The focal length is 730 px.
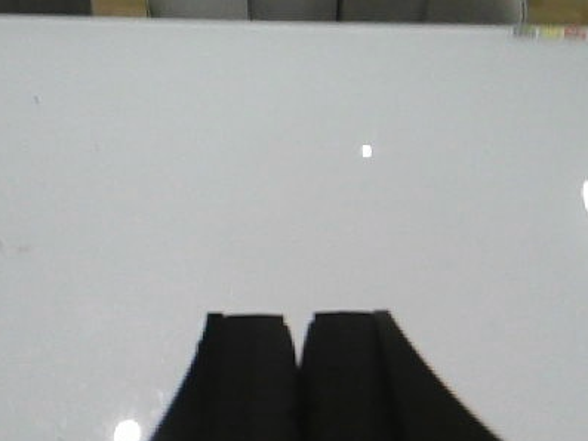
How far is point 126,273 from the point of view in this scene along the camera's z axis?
1.779 ft

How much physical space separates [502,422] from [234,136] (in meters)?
0.344

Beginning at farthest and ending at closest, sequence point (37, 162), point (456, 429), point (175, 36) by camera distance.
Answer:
1. point (175, 36)
2. point (37, 162)
3. point (456, 429)

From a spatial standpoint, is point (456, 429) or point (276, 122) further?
point (276, 122)

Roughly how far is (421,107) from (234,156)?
0.193m

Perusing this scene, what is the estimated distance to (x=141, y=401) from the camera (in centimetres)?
46.2

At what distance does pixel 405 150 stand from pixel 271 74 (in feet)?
0.587

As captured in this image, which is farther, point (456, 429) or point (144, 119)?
point (144, 119)

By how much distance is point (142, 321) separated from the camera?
50.8 cm

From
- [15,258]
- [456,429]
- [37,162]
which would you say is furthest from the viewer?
[37,162]

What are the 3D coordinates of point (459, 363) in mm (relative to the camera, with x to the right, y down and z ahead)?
(108, 92, 484)

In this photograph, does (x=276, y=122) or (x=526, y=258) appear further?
(x=276, y=122)

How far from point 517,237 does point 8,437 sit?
0.383 meters

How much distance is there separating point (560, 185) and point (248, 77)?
0.323 m

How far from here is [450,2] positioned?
0.907 meters

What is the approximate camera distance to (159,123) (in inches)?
26.90

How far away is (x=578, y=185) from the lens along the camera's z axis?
0.618 metres

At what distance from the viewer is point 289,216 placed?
0.587 meters

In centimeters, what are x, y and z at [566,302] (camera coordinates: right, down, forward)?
(19.2, 5.7, 52.3)

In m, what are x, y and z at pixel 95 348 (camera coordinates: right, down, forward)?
(-0.132, 0.085, 0.493)

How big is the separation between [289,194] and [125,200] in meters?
0.136

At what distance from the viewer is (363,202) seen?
601 millimetres

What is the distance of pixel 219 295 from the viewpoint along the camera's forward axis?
0.526 metres
